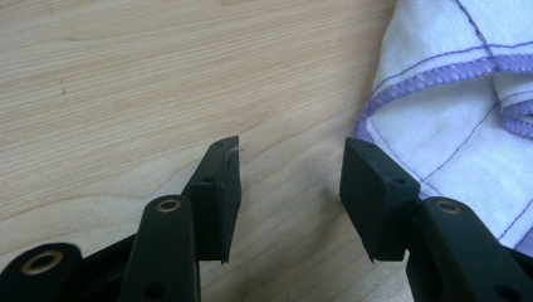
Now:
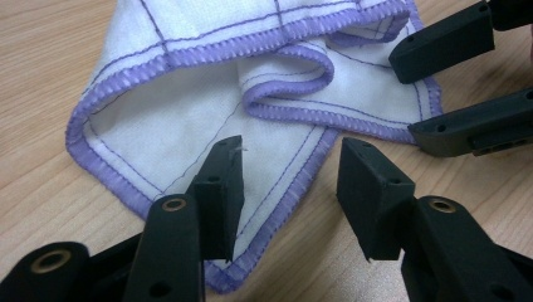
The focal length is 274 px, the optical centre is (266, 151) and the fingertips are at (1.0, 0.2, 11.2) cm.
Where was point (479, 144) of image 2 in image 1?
out of view
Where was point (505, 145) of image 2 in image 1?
out of view
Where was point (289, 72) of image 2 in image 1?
out of view
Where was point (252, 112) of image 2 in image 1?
[507, 124]
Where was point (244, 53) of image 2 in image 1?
out of view
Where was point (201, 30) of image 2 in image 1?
[516, 40]
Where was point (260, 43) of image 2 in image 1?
out of view
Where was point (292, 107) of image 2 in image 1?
out of view
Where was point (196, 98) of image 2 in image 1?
[452, 101]
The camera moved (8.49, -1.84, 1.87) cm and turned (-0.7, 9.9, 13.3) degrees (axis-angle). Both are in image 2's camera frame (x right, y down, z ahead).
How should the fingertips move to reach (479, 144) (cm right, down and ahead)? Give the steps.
In image 1: out of view, so can't triangulate
Depth by eye ≈ 10.1 cm
Right of the camera = (x − centre x) × depth ÷ focal length = (479 − 266) × 10.1 ÷ 274 = 7.9 cm
Down from the camera = (y − centre y) × depth ÷ focal length = (144 − 151) × 10.1 ÷ 274 = -0.3 cm
From the fingertips = (right, down, depth) − fingertips = (7.9, -0.3, 10.1) − (1.0, 0.2, 11.2) = (6.9, -0.5, -1.1) cm
Between the fingers? no
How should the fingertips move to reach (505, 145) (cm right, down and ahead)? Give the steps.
In image 1: out of view, so can't triangulate
Depth by eye ≈ 10.0 cm
Right of the camera = (x − centre x) × depth ÷ focal length = (505 − 266) × 10.0 ÷ 274 = 8.7 cm
Down from the camera = (y − centre y) × depth ÷ focal length = (145 − 151) × 10.0 ÷ 274 = -0.2 cm
From the fingertips = (right, down, depth) − fingertips = (8.7, -0.2, 10.0) − (1.0, 0.2, 11.2) = (7.7, -0.4, -1.2) cm
Between the fingers? no
